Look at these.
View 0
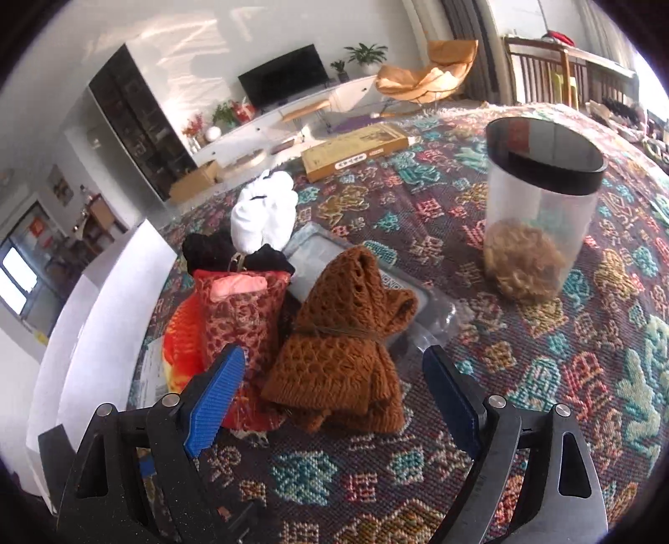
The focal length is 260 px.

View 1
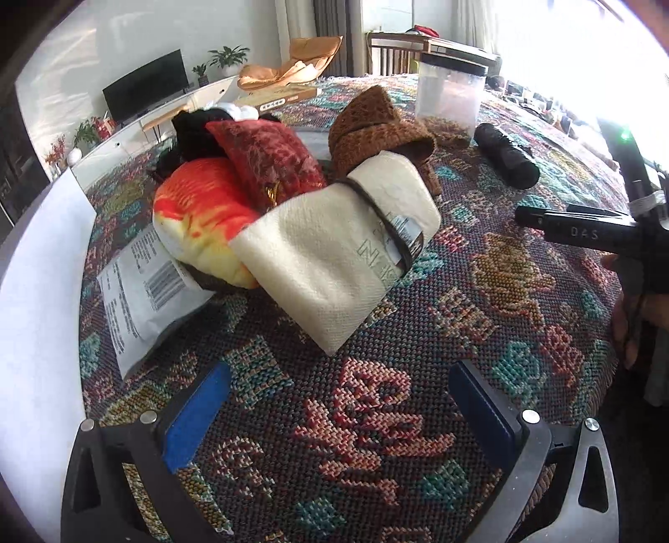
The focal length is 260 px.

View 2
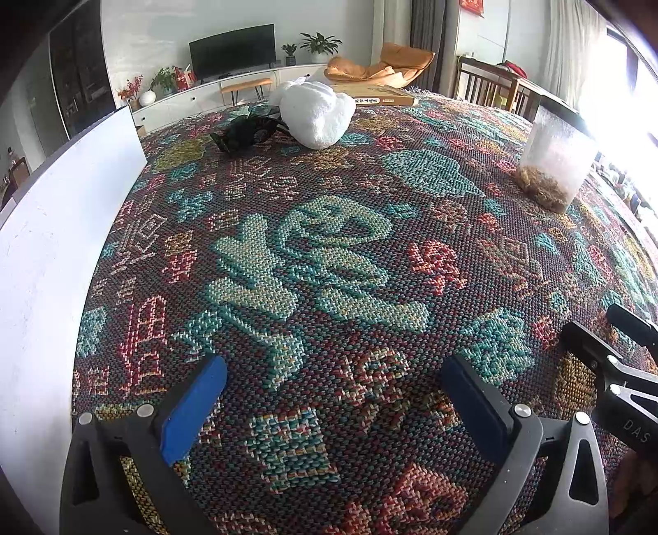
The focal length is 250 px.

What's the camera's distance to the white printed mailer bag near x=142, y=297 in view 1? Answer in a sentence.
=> It's about 5 inches away.
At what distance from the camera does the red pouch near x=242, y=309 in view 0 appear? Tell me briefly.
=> About 7 inches.
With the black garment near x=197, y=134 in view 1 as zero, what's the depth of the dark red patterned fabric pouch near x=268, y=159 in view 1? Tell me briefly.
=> Approximately -1 inch.
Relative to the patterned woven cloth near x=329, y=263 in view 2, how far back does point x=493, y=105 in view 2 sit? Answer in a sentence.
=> I'd say 49 inches.
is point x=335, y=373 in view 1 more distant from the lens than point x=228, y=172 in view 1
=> No
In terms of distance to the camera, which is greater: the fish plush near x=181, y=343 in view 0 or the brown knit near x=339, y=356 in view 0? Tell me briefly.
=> The fish plush, I'd say.
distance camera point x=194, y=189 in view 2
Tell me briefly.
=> Somewhere near 8 inches.
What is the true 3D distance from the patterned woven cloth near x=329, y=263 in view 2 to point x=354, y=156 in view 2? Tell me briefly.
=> Approximately 6 inches.
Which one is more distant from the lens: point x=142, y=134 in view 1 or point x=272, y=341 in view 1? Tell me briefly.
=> Point x=142, y=134 in view 1, I'd say.
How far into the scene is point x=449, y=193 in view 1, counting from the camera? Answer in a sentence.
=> It's 8 inches away.
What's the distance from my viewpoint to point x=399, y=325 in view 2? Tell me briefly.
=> Close to 5 inches.
